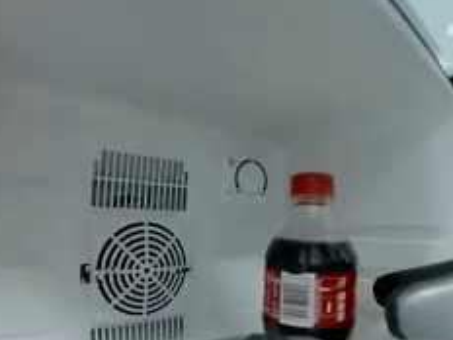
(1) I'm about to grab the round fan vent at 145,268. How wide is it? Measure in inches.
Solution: 3.2
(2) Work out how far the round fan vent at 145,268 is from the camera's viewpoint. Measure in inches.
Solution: 9.4
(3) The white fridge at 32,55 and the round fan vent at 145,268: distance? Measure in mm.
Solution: 181
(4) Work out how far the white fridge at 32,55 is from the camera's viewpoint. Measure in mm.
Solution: 141
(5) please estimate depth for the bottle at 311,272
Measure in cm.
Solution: 16.6
